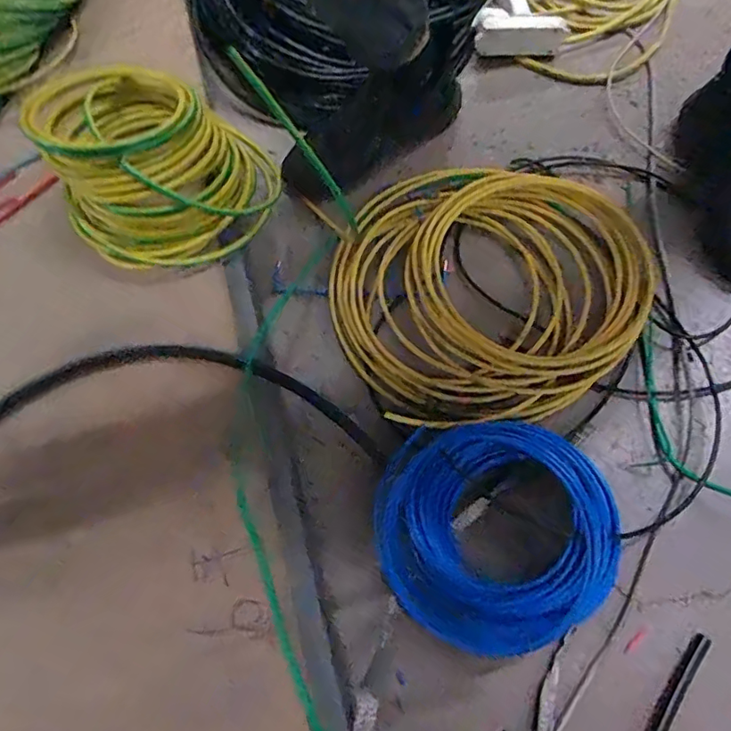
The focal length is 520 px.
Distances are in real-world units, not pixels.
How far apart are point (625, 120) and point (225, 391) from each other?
64.1 cm

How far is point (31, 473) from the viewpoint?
496 mm

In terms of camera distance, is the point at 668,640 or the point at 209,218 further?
the point at 209,218

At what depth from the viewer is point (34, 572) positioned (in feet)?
1.521

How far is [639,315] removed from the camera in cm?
56.5

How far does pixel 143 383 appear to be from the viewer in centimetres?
52.7

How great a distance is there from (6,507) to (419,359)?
43.0 centimetres

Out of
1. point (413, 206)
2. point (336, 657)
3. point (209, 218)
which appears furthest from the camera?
point (413, 206)

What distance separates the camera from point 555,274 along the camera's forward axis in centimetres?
61.2

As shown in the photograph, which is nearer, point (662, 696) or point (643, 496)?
point (662, 696)

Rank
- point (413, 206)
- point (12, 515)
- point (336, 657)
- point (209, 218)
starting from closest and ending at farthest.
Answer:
1. point (336, 657)
2. point (12, 515)
3. point (209, 218)
4. point (413, 206)

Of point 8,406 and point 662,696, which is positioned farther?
point 8,406

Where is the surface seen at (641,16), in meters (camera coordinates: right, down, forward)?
(0.416, -0.527, 0.788)

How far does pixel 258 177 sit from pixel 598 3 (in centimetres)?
62.6

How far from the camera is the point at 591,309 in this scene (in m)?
0.587

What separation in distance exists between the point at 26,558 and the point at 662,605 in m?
0.588

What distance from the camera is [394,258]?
0.637 m

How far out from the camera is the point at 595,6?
2.635 feet

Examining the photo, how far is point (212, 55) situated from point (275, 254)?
0.375 meters

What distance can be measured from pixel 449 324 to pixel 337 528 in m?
0.258

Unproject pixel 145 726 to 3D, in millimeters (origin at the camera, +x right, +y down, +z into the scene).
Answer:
(-169, 277, 401)

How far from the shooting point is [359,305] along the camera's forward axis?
627 millimetres

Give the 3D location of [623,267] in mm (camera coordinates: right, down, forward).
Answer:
(292, -111, 592)
